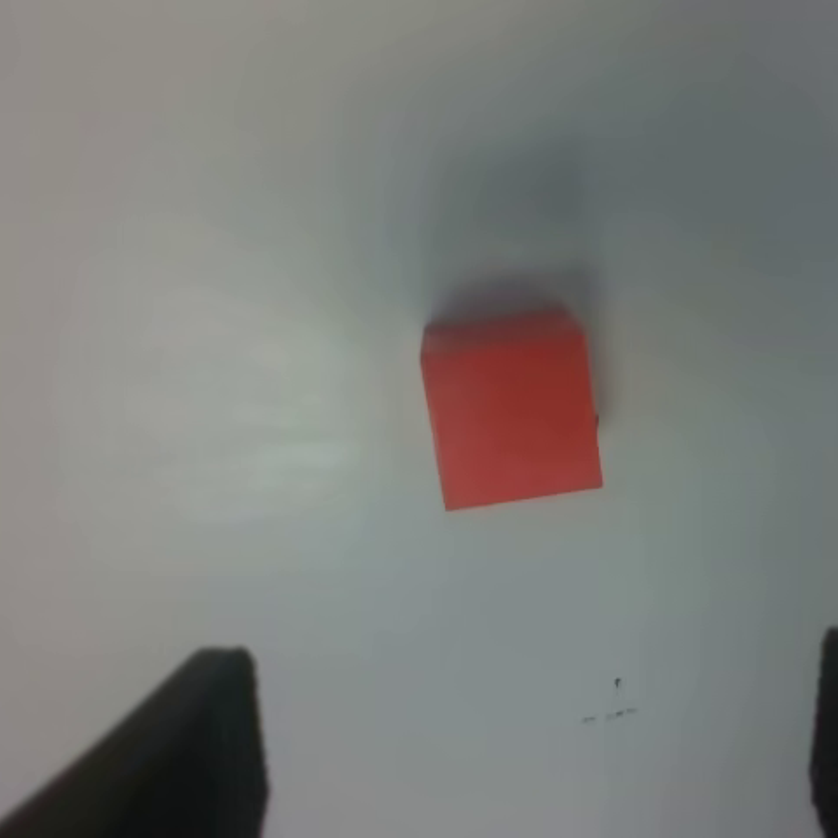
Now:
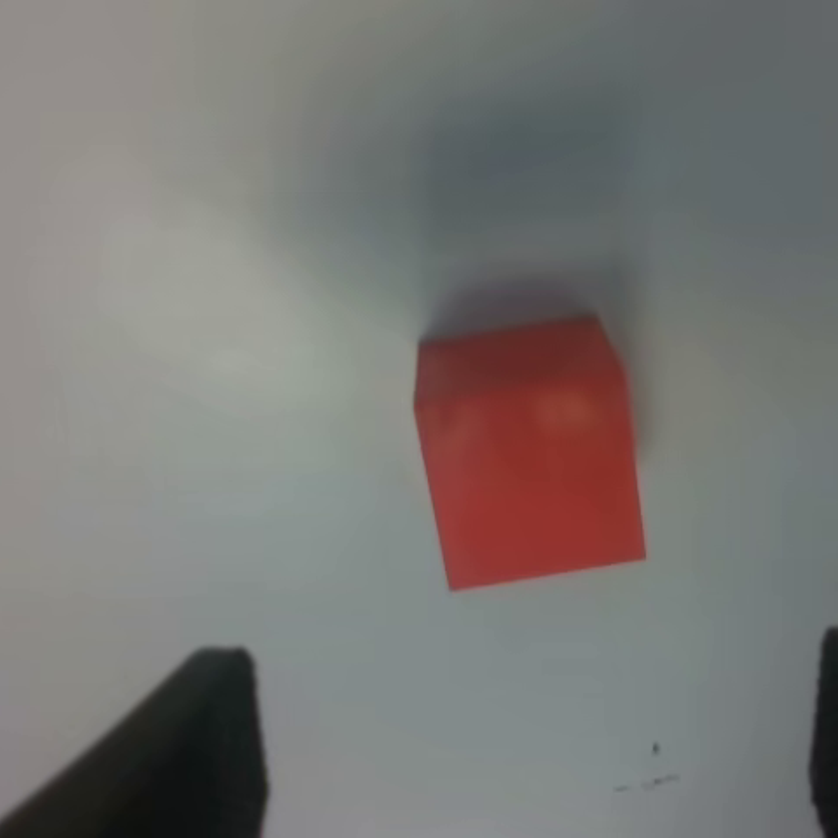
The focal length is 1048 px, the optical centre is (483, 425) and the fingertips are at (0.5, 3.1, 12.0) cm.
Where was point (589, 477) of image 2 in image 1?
[557, 419]
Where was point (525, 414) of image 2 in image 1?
[508, 367]
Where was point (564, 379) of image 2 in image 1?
[538, 344]
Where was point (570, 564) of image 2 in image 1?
[542, 490]
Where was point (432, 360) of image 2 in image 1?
[434, 339]
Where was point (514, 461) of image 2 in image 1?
[498, 405]
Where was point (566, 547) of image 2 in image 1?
[539, 475]
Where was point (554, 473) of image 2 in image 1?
[530, 416]
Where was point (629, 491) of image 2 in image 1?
[589, 433]
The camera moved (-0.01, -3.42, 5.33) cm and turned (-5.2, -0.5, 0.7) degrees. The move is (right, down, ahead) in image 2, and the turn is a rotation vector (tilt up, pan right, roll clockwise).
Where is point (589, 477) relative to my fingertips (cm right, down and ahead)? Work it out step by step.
Match in image 1: (557, 419)
Lens distortion: small
Without the rotation = (557, 419) rotated by (5.2, 0.5, -0.7) degrees = (566, 323)
Shift in y = 323 - 477 = -154 px
Pixels from centre = 323 - 425 = -102 px
Depth = (focal length * move down - pixels from centre * move ahead) / shift = (1048 * (-3.42) - (-102) * 5.33) / (-154) = (-3584.16 - (-543.66)) / (-154) = -3040.5 / (-154) = 19.7 cm
Right of the camera = (x - centre x) * depth / focal length = (589 - 483) * 19.7 / 1048 = 2.0 cm
Down from the camera = (y - centre y) * depth / focal length = (477 - 425) * 19.7 / 1048 = 1.0 cm
From the fingertips = (right, down, depth) - fingertips = (2.0, 1.0, 19.7) - (0.5, 3.1, 12.0) = (1.5, -2.1, 7.7) cm
Between the fingers? no
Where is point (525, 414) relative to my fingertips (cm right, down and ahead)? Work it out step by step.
Match in image 1: (508, 367)
Lens distortion: small
Without the rotation = (508, 367) rotated by (5.2, 0.5, -0.7) degrees = (516, 270)
Shift in y = 270 - 414 = -144 px
Pixels from centre = 270 - 425 = -155 px
Depth = (focal length * move down - pixels from centre * move ahead) / shift = (1048 * (-3.42) - (-155) * 5.33) / (-144) = (-3584.16 - (-826.15)) / (-144) = -2758.01 / (-144) = 19.2 cm
Right of the camera = (x - centre x) * depth / focal length = (525 - 483) * 19.2 / 1048 = 0.8 cm
Down from the camera = (y - centre y) * depth / focal length = (414 - 425) * 19.2 / 1048 = -0.2 cm
From the fingertips = (right, down, depth) - fingertips = (0.8, -0.2, 19.2) - (0.5, 3.1, 12.0) = (0.3, -3.3, 7.2) cm
Between the fingers? no
